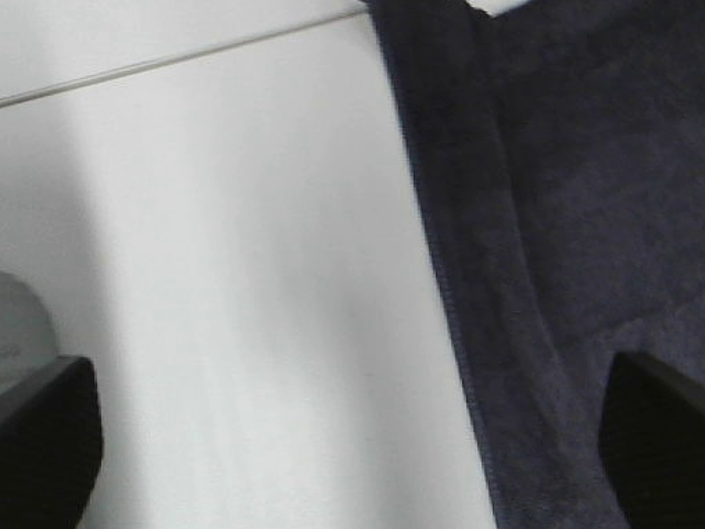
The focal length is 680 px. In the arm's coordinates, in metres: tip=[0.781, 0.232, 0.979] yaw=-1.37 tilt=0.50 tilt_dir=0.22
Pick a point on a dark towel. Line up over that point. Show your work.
Dark towel: at (601, 132)
Spot straight below the gripper: (343, 345)
Gap right in the picture ≈ 0.143 m
Gap up in the picture ≈ 0.121 m
Picture right, in the arm's axes = (cos(yaw), sin(yaw)) = (cos(-1.37), sin(-1.37)) = (0.199, -0.980)
Picture up, in the arm's axes = (-sin(yaw), cos(yaw)) = (0.980, 0.199)
Move = gap right × picture right + gap up × picture up = 0.143 × (0.199, -0.980) + 0.121 × (0.980, 0.199) = (0.147, -0.116) m
Target = tip + move = (0.781, 0.232) + (0.147, -0.116) = (0.928, 0.116) m
Length of the move = √(0.147² + (-0.116)²) = 0.187 m
Lined up to begin with (within 0.02 m)? 0.187 ≥ 0.02, so no
